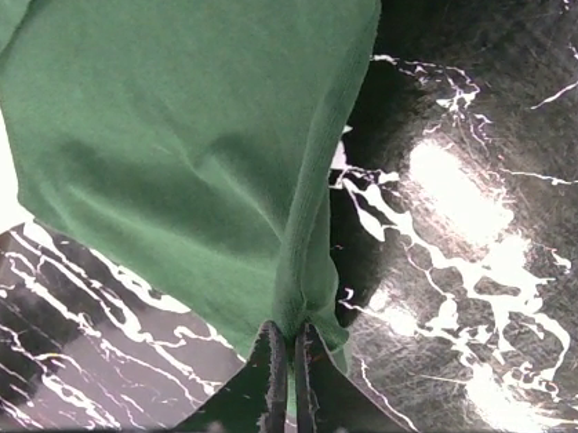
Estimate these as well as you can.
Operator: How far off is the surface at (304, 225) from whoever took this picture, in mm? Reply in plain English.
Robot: The estimated depth of the surface at (304, 225) from the camera is 149 millimeters.
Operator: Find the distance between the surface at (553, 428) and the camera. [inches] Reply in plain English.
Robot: The distance from the camera to the surface at (553, 428) is 9.5 inches.
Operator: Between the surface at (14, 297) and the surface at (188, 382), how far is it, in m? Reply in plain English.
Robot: A straight line from the surface at (188, 382) to the surface at (14, 297) would be 0.127 meters long.
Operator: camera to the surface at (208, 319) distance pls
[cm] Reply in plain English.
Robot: From where the picture was taken, the surface at (208, 319) is about 27.8 centimeters away.
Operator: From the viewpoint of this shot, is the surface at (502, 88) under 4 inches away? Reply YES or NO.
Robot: NO
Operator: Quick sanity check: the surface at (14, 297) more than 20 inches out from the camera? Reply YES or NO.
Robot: NO
